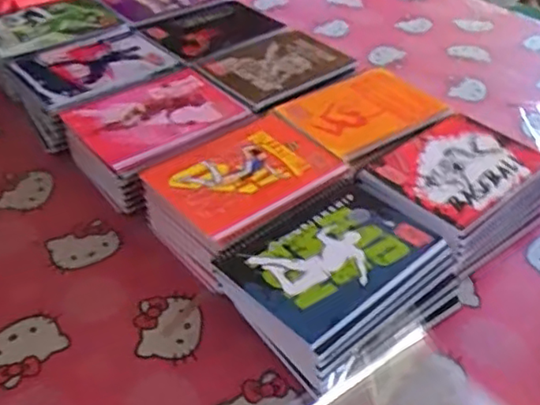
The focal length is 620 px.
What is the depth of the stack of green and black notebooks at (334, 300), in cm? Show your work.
Edge pixels: (269, 347), (427, 228)
Real span ≈ 20.8 cm
Apparent span = √((427 - 269)² + (347 - 228)²) = 198 px
Distance = focal length × real span / apparent span = 620 × 20.8 / 198 = 65.1 cm
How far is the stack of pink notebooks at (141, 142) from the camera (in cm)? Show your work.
Edge pixels: (84, 173), (202, 76)
Real span ≈ 20.7 cm
Apparent span = √((202 - 84)² + (173 - 76)²) = 153 px
Distance = focal length × real span / apparent span = 620 × 20.7 / 153 = 83.9 cm
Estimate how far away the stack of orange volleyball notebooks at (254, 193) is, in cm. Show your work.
Edge pixels: (165, 245), (294, 127)
Real span ≈ 21.2 cm
Apparent span = √((294 - 165)² + (245 - 127)²) = 175 px
Distance = focal length × real span / apparent span = 620 × 21.2 / 175 = 75.1 cm
